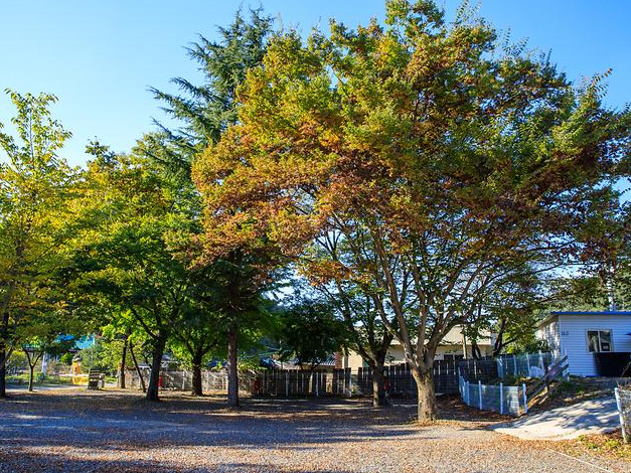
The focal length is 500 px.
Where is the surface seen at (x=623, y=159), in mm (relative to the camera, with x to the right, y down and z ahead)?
(7512, -1879, 12153)

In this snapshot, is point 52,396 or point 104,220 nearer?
point 104,220

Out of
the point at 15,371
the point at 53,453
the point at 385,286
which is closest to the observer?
the point at 53,453

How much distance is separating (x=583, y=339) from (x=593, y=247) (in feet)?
40.2

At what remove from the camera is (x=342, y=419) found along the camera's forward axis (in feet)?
57.1

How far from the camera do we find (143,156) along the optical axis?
2510cm

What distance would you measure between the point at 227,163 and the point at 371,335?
40.0ft

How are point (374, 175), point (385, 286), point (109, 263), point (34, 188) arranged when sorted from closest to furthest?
point (34, 188) < point (374, 175) < point (385, 286) < point (109, 263)

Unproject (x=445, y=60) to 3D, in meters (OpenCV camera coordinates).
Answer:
(3.23, -4.37, 12.44)

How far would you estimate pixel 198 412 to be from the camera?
18.9 m

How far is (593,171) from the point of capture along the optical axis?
12.0 m

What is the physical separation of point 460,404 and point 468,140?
555 inches

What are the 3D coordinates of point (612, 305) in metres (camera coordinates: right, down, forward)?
(16.81, 3.90, 28.20)

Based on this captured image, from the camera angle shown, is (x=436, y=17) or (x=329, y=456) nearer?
(x=329, y=456)

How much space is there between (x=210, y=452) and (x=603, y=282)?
12.0m

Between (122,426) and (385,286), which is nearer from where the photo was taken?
(122,426)

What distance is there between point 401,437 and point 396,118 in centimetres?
770

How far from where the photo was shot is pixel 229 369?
68.5 feet

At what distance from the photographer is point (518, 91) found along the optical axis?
1339 cm

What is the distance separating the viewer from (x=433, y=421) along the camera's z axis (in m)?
15.3

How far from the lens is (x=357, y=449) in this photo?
404 inches

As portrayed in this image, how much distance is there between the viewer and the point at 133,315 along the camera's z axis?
23889mm

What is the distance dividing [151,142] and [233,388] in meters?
11.5
